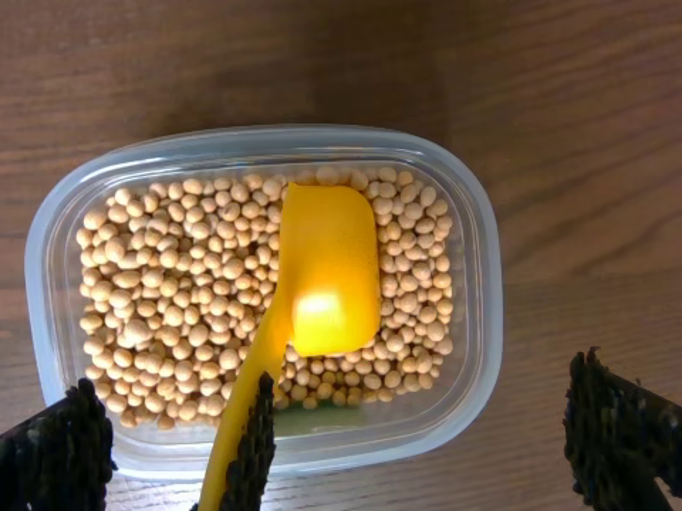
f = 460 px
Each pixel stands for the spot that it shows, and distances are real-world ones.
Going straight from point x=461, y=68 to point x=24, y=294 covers 23.4 centimetres.
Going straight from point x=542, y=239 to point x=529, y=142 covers 4.8 centimetres.
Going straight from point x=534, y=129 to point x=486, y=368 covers 12.7 centimetres.
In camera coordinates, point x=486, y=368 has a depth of 16.4 centimetres.
